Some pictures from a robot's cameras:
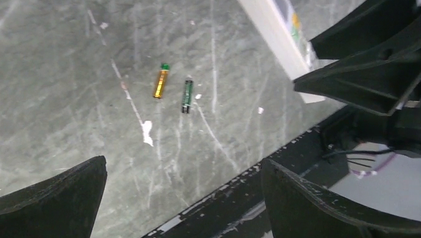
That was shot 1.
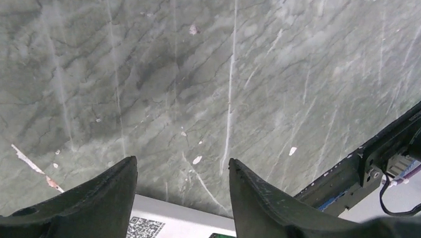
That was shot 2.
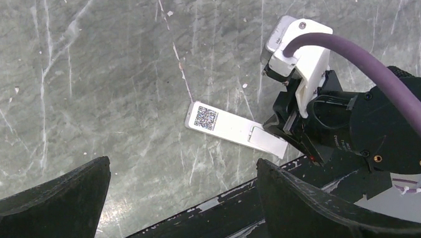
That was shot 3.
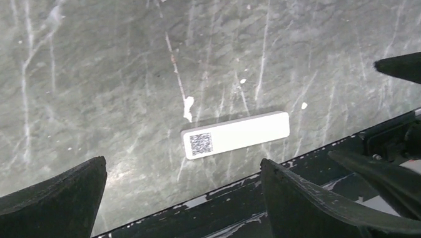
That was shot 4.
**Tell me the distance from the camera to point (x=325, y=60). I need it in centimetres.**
41 cm

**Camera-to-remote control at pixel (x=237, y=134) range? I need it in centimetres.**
35 cm

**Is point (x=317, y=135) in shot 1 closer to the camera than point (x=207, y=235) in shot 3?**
no

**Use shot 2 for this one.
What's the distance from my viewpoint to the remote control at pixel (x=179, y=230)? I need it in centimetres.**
20 cm

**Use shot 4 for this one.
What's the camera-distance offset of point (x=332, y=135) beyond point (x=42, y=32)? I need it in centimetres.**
15 cm

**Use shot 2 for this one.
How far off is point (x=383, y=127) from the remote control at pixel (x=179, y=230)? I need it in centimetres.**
28 cm

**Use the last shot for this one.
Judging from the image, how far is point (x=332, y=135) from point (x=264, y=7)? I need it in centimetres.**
22 cm

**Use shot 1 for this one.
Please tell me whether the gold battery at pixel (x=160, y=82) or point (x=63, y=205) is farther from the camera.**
the gold battery at pixel (x=160, y=82)

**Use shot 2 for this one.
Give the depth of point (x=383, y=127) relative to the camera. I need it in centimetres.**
34 cm

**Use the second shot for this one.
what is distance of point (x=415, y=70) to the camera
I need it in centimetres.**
31 cm

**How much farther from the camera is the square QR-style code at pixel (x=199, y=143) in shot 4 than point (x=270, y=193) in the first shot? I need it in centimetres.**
21 cm

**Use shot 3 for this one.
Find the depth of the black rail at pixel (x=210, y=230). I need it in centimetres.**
37 cm

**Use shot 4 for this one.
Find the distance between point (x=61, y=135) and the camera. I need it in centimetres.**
30 cm

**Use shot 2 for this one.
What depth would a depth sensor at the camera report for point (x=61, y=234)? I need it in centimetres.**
6 cm

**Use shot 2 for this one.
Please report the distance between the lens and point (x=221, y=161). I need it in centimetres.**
22 cm

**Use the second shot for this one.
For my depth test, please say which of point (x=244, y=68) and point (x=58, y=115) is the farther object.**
point (x=244, y=68)

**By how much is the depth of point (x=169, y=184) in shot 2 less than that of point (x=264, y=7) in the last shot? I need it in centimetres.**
17 cm

